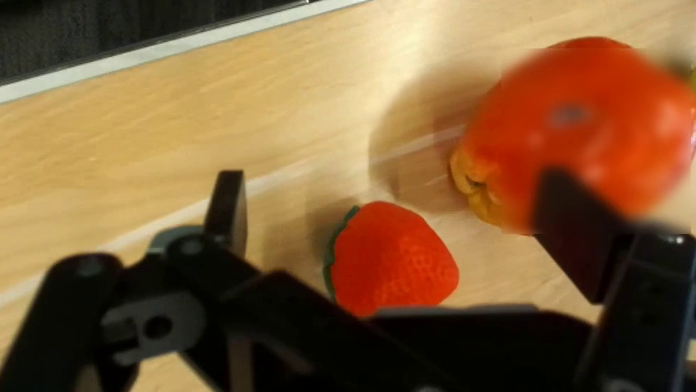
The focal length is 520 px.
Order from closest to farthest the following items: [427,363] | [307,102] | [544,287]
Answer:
[427,363], [307,102], [544,287]

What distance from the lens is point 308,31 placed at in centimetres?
21.0

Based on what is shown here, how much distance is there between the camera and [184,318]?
10.5 cm

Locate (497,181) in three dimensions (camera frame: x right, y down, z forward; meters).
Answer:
(0.057, -0.006, 0.206)

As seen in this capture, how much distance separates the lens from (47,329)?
84 millimetres

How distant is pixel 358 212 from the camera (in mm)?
211

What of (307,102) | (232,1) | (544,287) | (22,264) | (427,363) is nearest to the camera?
(427,363)

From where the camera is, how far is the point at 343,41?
217 millimetres

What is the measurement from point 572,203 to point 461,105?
11.2 centimetres

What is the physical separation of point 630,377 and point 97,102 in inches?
6.80

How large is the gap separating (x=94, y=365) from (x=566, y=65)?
0.186 metres

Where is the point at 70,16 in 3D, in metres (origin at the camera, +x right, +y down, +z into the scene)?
(-0.422, -0.272, 0.757)

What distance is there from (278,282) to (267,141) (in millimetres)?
119

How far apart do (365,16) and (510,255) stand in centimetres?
13.1

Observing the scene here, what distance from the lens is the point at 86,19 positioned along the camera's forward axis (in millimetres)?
767

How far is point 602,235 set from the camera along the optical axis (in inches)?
4.96

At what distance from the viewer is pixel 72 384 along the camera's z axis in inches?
2.92

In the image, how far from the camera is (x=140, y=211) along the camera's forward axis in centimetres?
18.5

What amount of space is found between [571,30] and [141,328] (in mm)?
254

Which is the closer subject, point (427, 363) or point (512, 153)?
point (427, 363)

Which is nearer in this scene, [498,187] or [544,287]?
[498,187]

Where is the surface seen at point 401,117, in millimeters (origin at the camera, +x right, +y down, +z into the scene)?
(23, -35, 230)

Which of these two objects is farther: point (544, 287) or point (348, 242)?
point (544, 287)
